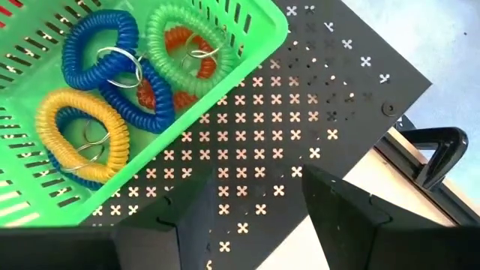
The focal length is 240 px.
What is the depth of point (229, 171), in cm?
15.3
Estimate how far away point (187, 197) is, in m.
0.072
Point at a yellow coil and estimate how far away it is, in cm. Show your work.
Pixel: (67, 97)
Endpoints: (57, 158), (110, 106)
Size in the image = sqrt((110 - 57)^2 + (158 - 106)^2) = 74 px
Actual size ≈ 4.3 cm
Distance = focal length * actual size / size in the image = 240 * 4.3 / 74 = 13.9 cm
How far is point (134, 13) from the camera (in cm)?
16.0
